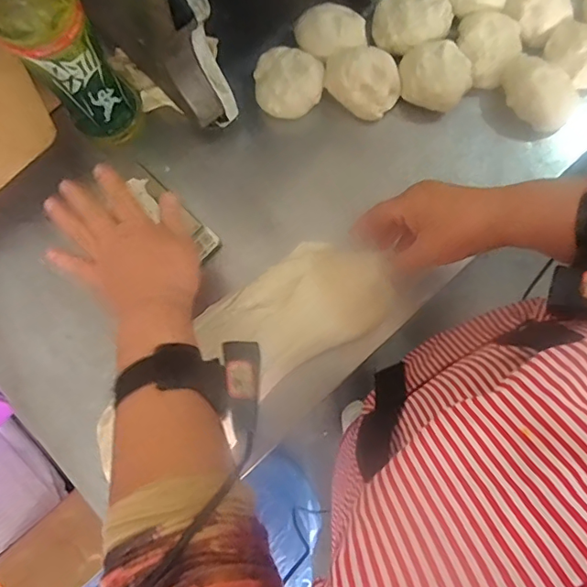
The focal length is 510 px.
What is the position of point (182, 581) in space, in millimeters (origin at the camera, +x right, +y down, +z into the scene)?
(-58, 151, 271)

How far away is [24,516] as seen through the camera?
66.8cm

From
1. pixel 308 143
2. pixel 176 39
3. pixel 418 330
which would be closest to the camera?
pixel 176 39

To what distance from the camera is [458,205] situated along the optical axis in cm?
39.2

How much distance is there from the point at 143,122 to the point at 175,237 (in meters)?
0.214

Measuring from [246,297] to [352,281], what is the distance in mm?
99

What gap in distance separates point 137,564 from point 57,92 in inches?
15.95

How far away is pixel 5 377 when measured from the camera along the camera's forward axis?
20.19 inches

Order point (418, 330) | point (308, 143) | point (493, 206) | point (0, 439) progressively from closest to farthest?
point (493, 206)
point (308, 143)
point (0, 439)
point (418, 330)

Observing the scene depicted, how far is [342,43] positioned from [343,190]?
158 millimetres

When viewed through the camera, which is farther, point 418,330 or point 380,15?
point 418,330

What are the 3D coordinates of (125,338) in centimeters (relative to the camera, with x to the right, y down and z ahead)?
(-12.3, 3.3, 37.5)

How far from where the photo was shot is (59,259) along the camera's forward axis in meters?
0.448

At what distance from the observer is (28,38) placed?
0.395 metres

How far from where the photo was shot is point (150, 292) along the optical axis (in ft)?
1.265

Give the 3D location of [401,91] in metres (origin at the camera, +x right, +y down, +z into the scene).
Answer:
(0.113, -0.212, 0.532)

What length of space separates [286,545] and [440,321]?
65.1 cm

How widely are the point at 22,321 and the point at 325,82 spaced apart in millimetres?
401

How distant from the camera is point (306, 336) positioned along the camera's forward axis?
18.65 inches

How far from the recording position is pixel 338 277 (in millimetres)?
476

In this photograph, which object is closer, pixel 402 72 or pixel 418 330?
pixel 402 72

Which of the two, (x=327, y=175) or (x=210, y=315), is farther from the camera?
(x=327, y=175)

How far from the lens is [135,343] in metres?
0.367
